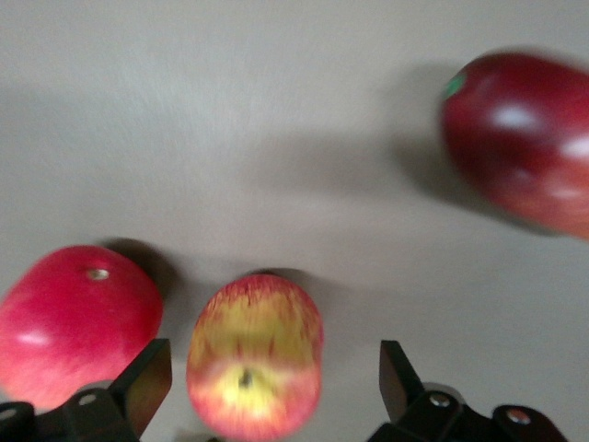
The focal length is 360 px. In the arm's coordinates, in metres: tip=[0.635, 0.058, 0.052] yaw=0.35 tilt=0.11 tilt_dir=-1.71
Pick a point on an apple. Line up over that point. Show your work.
Apple: at (255, 354)
Going straight down, the gripper lands at: (275, 359)
Error right in the image ≈ -0.007 m
Error up in the image ≈ 0.009 m
Image right, in the arm's axes = (cos(yaw), sin(yaw)) = (cos(0.35), sin(0.35)) = (0.939, 0.343)
Image up, in the arm's axes = (-sin(yaw), cos(yaw)) = (-0.343, 0.939)
Move = error right * image right + error up * image up = -0.007 * (0.939, 0.343) + 0.009 * (-0.343, 0.939) = (-0.010, 0.006) m
Target = tip + move = (0.635, 0.058) + (-0.010, 0.006) = (0.625, 0.064) m
Length of the move = sqrt((-0.010)^2 + 0.006^2) = 0.012 m
Lined up to begin with (within 0.02 m)? 0.012 < 0.02, so yes
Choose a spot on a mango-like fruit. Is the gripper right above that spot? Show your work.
Mango-like fruit: at (525, 137)
Going straight down, the gripper lands at: (275, 359)
Error right in the image ≈ 0.100 m
Error up in the image ≈ 0.098 m
Image right, in the arm's axes = (cos(yaw), sin(yaw)) = (cos(0.35), sin(0.35)) = (0.939, 0.343)
Image up, in the arm's axes = (-sin(yaw), cos(yaw)) = (-0.343, 0.939)
Move = error right * image right + error up * image up = 0.100 * (0.939, 0.343) + 0.098 * (-0.343, 0.939) = (0.060, 0.126) m
Target = tip + move = (0.635, 0.058) + (0.060, 0.126) = (0.695, 0.184) m
Length of the move = sqrt(0.060^2 + 0.126^2) = 0.140 m
Lined up (within 0.02 m)? 0.140 >= 0.02, so no
